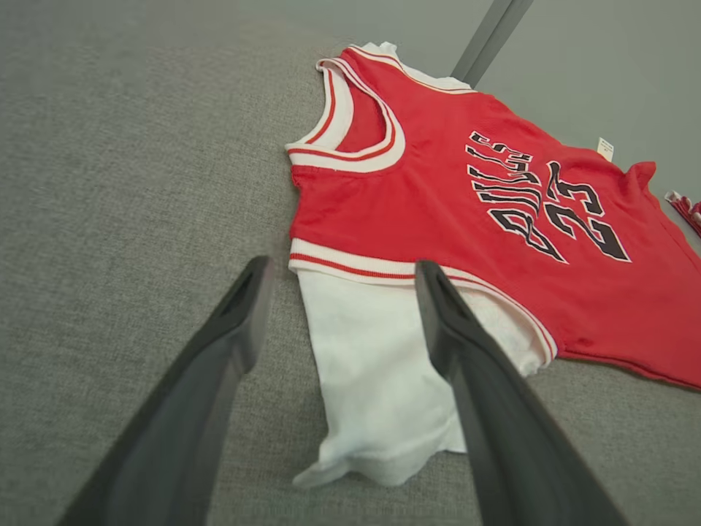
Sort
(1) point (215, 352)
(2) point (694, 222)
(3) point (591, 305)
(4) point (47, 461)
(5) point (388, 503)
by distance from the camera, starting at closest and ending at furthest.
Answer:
(1) point (215, 352) < (4) point (47, 461) < (5) point (388, 503) < (3) point (591, 305) < (2) point (694, 222)

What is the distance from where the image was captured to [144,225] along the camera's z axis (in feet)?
0.493

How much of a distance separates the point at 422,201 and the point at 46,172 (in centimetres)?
19.1

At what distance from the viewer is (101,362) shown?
0.398 feet

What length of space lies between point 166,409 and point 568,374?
0.685 feet

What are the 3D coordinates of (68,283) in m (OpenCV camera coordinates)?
(-0.106, 0.008, 0.128)

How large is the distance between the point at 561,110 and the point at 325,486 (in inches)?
29.56

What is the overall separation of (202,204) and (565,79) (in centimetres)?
69.4

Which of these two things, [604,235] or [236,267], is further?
[604,235]

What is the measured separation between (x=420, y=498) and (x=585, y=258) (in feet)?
0.680

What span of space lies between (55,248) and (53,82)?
10.7cm

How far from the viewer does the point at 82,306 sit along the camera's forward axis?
0.126 metres

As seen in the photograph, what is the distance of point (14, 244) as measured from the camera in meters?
0.127

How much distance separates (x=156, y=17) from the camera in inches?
9.57

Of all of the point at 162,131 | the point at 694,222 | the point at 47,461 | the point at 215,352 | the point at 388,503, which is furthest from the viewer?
the point at 694,222

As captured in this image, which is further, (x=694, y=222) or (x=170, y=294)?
(x=694, y=222)

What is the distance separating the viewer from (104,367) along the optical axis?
0.121m

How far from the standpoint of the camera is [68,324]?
4.81 inches

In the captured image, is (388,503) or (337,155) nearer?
(388,503)

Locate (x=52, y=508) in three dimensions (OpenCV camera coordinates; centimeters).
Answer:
(-9.0, 7.4, 10.1)

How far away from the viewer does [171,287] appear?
14.2 cm

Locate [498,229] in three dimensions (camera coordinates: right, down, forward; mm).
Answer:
(94, -21, 235)

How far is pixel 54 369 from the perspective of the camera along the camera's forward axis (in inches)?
4.53
